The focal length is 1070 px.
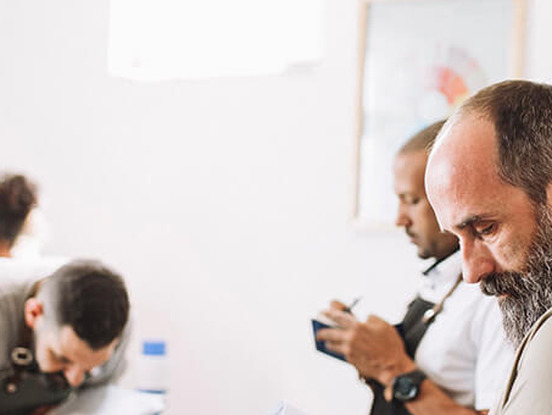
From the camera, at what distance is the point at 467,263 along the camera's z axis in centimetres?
148

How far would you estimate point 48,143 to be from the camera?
4.15 meters

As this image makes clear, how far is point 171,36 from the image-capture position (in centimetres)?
407

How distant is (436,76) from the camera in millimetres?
3240

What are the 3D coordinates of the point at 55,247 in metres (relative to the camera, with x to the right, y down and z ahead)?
(-0.85, 0.15, 4.12)

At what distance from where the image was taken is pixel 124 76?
396 cm

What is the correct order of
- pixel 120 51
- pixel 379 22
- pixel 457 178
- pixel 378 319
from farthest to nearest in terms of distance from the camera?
pixel 120 51 → pixel 379 22 → pixel 378 319 → pixel 457 178

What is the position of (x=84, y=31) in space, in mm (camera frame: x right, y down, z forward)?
(-721, -662, 4067)

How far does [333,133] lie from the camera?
137 inches

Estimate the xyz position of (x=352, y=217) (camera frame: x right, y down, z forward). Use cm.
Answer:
(24, 3, 340)

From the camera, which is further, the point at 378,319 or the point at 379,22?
the point at 379,22

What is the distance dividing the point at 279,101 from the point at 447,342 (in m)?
1.45

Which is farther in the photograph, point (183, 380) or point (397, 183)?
point (183, 380)

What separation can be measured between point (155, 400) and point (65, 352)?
0.27 m

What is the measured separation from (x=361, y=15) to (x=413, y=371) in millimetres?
1382

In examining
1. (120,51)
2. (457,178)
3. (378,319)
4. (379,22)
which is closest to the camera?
(457,178)

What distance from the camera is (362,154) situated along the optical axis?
339cm

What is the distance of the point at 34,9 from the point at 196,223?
3.72 feet

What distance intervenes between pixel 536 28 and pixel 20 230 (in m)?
1.67

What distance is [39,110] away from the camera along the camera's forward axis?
4179 mm

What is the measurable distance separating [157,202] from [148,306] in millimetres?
381

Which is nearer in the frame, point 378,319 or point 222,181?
point 378,319

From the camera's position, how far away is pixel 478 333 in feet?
7.53
